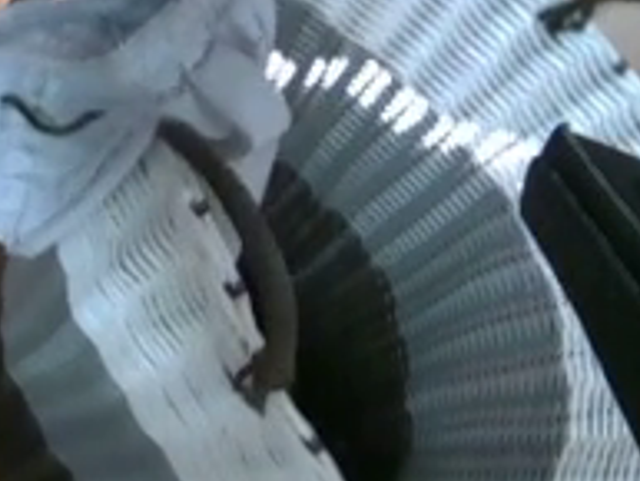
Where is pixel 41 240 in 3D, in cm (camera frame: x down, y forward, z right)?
(0.1, 53.0, -14.0)

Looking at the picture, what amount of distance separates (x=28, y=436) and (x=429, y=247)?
325mm

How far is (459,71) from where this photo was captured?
738 millimetres

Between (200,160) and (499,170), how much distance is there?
339 mm

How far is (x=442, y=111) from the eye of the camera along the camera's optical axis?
0.767 metres

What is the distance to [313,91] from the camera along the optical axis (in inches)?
32.29

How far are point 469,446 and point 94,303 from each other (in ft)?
1.116

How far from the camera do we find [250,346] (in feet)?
1.566

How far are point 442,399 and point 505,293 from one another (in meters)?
0.102

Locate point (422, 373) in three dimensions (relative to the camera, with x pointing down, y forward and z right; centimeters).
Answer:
(10.1, 85.7, 7.3)

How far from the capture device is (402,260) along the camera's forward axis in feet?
2.816

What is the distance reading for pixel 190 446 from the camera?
0.556 meters

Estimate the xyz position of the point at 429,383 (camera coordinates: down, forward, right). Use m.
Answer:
(0.107, 0.853, 0.077)

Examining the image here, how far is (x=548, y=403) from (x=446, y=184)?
16.4 cm

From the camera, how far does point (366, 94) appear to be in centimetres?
80.2

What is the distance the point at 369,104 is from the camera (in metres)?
0.807

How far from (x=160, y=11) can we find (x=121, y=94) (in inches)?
1.75

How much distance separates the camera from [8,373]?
2.327 feet
